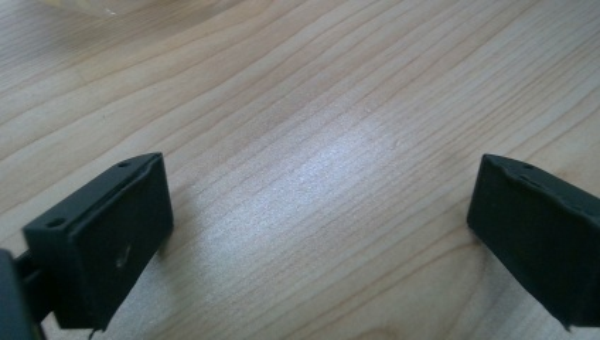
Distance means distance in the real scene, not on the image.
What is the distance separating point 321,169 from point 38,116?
10.5 centimetres

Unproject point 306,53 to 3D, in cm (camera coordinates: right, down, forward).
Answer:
(0.3, -4.8, 12.5)

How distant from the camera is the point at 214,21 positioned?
0.13 meters

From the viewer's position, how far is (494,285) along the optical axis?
91 millimetres

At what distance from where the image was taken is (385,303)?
89 millimetres

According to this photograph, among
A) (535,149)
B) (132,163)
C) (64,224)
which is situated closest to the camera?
(64,224)

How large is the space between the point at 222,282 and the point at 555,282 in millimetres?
81

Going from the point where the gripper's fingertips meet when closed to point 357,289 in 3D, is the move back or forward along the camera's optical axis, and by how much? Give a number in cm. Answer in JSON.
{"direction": "back", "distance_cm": 2.1}

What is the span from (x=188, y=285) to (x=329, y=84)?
85 millimetres

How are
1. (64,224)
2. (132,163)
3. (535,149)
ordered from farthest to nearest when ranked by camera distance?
1. (535,149)
2. (132,163)
3. (64,224)

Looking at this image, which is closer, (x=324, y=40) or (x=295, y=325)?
(x=295, y=325)

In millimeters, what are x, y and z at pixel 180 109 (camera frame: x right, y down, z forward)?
(-44, -22, 114)

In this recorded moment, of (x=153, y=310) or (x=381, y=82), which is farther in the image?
(x=381, y=82)

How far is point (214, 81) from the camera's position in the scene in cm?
11.9

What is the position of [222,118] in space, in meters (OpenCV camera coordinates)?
(-0.028, -0.019, 0.113)

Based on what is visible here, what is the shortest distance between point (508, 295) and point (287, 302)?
0.215ft

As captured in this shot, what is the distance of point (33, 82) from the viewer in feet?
0.39

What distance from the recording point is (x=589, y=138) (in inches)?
4.39

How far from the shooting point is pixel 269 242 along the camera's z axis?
9.6 cm

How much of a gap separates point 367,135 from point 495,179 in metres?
0.04

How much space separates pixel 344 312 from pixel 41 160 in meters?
0.11

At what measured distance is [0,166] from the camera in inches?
4.10

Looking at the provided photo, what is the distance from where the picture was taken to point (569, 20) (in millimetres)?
135

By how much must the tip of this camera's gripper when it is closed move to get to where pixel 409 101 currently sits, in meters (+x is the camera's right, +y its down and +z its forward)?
(0.032, -0.028, 0.005)

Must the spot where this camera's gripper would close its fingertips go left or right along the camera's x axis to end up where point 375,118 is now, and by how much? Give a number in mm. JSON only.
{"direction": "right", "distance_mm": 18}

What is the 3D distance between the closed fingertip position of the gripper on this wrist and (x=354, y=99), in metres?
0.03
